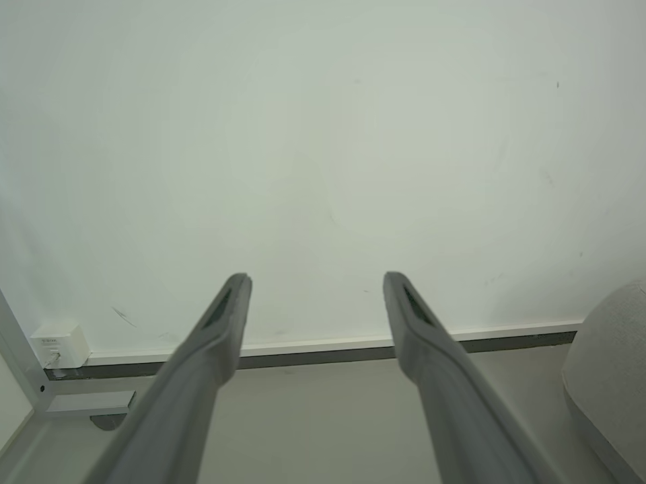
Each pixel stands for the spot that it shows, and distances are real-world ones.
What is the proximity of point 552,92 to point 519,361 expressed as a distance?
1.913 feet

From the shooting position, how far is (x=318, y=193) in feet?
2.054

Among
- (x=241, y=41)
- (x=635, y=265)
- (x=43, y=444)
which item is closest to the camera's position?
(x=241, y=41)

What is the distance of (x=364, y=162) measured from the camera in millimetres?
610

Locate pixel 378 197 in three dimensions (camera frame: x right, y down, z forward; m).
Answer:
(0.106, -0.085, 0.638)

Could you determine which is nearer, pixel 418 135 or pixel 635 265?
pixel 418 135

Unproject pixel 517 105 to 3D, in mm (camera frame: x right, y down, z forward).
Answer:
(345, -242, 593)

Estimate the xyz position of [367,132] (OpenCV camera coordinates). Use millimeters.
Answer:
(79, -193, 591)

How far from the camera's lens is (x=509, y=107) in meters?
0.594

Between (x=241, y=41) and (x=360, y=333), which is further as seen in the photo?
(x=360, y=333)

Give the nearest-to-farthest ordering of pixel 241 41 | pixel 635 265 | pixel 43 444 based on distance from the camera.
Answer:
1. pixel 241 41
2. pixel 43 444
3. pixel 635 265

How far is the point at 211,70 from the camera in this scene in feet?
1.747

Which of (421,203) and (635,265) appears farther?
(635,265)

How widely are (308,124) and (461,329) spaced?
581 millimetres

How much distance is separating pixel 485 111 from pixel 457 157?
0.288 feet

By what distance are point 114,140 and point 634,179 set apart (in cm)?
100.5

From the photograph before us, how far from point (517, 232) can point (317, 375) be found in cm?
53.5

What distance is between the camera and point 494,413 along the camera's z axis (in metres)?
0.060

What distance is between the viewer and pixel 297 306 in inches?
28.34

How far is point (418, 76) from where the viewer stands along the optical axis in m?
0.563

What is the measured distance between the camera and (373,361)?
786 mm

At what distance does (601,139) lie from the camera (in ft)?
2.060

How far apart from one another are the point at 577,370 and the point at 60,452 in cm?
95.8
